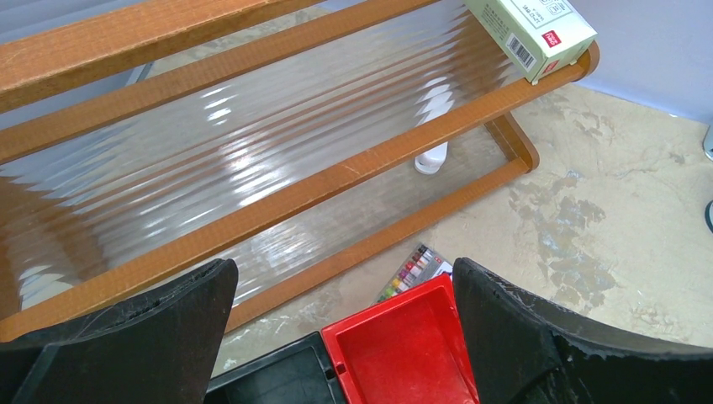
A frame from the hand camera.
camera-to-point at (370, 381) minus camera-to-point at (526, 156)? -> -6.8cm
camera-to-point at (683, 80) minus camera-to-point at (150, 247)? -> 8.6cm
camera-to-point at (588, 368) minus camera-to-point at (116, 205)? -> -32.7cm
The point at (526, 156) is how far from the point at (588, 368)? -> 40.8cm
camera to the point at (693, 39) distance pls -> 41.4cm
